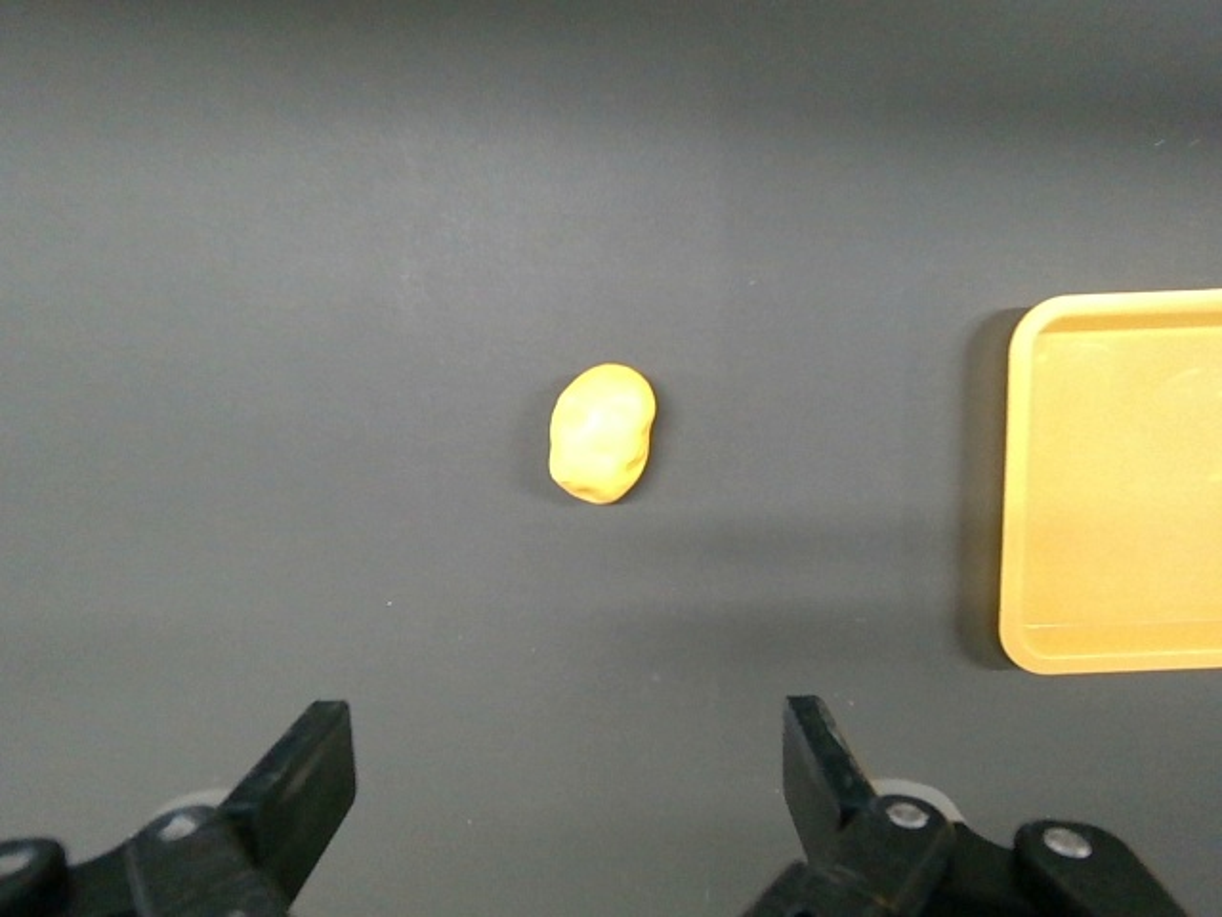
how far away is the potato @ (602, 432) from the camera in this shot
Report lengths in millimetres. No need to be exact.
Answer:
469 millimeters
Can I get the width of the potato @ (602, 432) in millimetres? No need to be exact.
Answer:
68 millimeters
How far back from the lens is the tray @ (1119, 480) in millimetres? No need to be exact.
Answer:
524 millimeters
